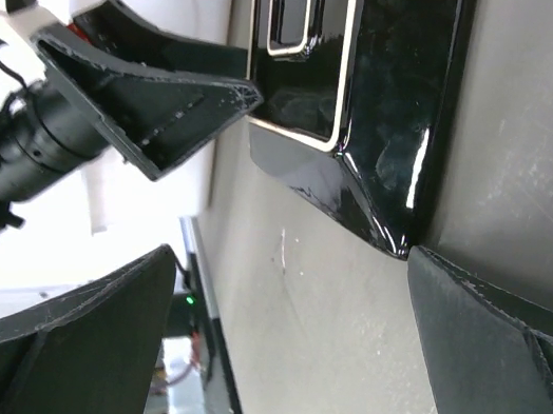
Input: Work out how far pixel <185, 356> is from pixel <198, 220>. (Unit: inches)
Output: roughly 8.9 in
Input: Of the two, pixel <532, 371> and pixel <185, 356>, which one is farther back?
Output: Probably pixel <185, 356>.
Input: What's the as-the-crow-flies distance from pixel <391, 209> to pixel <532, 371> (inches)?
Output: Best guess: 3.3 in.
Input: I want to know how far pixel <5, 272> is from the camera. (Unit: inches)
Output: Close to 19.9 in.
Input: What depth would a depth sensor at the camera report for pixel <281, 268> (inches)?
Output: It's 11.6 in away.
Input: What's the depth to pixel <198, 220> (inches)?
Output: Depth: 25.0 in.
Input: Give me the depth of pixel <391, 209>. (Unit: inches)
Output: Around 5.8 in.
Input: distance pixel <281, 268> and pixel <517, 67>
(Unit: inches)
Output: Straight line: 8.3 in.
